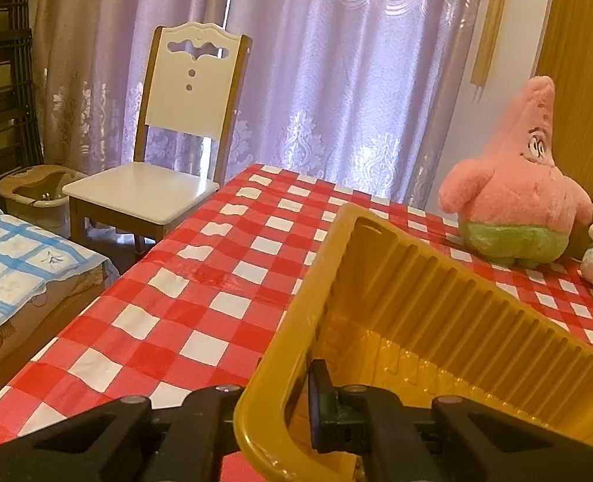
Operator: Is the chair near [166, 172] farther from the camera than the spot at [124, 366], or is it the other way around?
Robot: the chair near [166, 172]
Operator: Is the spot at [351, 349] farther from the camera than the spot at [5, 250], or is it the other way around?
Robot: the spot at [5, 250]
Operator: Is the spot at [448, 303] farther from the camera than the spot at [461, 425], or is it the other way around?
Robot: the spot at [448, 303]
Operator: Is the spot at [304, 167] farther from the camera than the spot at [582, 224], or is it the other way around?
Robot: the spot at [304, 167]
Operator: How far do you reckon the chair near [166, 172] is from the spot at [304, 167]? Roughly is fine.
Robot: 49 cm
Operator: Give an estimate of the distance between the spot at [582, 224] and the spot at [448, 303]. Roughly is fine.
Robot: 39 cm
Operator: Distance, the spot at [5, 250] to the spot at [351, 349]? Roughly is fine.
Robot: 83 cm
